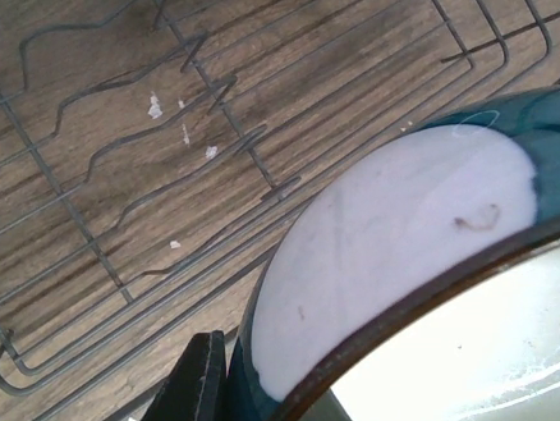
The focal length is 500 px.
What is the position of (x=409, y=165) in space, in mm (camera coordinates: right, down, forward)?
(18, -6, 73)

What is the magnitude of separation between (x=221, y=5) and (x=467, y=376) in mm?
290

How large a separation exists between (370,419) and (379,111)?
0.976 ft

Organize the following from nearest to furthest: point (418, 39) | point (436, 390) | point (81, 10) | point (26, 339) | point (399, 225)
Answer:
1. point (399, 225)
2. point (436, 390)
3. point (26, 339)
4. point (81, 10)
5. point (418, 39)

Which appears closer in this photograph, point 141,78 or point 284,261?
point 284,261

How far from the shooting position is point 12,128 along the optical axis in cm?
27.4

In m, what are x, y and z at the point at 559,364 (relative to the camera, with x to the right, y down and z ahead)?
(0.060, 0.033, 0.115)

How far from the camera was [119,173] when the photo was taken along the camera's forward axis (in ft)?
0.974

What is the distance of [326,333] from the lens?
0.204 feet

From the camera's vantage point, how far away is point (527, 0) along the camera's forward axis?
0.444 m

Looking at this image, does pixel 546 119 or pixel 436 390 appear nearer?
pixel 546 119

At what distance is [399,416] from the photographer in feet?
0.362

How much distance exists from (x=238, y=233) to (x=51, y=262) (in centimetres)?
11.3

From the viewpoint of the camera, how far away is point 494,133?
70mm

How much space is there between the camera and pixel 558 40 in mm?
456

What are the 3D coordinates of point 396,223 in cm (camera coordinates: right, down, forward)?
(1.5, 0.2, 6.5)

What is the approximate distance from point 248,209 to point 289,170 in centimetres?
4.0

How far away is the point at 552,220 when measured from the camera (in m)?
0.053

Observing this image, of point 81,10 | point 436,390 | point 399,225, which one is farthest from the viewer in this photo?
point 81,10

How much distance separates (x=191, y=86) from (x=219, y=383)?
10.60 inches

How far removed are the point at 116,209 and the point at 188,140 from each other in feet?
0.206

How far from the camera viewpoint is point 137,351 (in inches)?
11.48

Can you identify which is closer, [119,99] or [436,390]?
[436,390]
